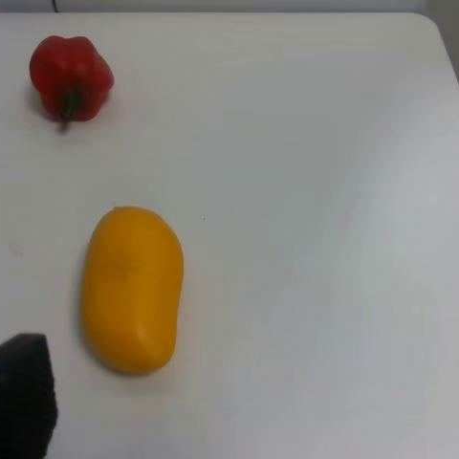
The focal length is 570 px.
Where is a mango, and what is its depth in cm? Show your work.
Pixel: (134, 263)
Edge pixels: (121, 371), (141, 208)
Apparent size = √((141 − 121)² + (371 − 208)²) = 164 px
Actual size ≈ 11.4 cm
Depth = focal length × actual size / apparent size = 570 × 11.4 / 164 = 39.6 cm
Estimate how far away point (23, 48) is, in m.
0.603
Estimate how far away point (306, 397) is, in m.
0.377
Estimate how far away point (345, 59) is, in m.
0.601
